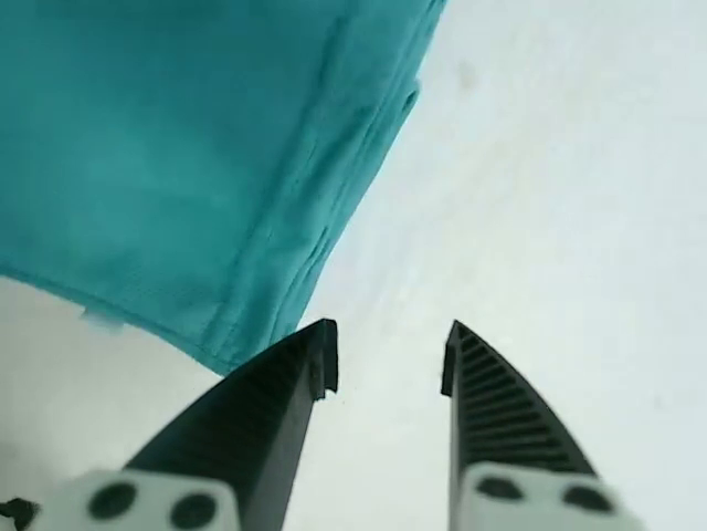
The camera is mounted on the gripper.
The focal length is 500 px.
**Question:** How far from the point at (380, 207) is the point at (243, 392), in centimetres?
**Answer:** 10.2 centimetres

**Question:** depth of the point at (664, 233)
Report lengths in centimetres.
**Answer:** 19.2 centimetres

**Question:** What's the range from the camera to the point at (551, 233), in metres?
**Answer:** 0.191 metres

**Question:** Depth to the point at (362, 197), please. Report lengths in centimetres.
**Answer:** 18.3 centimetres

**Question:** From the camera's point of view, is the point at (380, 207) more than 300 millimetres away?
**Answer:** no

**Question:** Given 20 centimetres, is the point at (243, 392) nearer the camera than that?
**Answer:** yes

